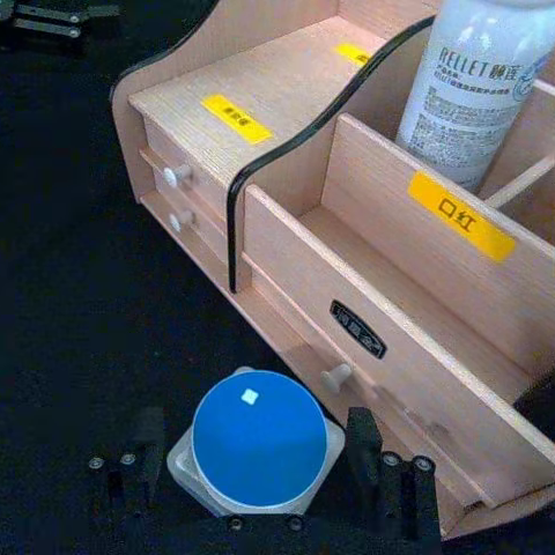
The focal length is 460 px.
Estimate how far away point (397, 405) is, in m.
0.194
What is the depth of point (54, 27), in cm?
26.1
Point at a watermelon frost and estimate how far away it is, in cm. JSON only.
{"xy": [258, 437], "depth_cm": 17.7}
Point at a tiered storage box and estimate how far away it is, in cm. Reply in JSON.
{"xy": [422, 313], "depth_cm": 22.1}
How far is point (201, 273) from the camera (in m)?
0.292
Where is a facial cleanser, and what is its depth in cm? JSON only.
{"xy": [479, 80], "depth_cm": 16.8}
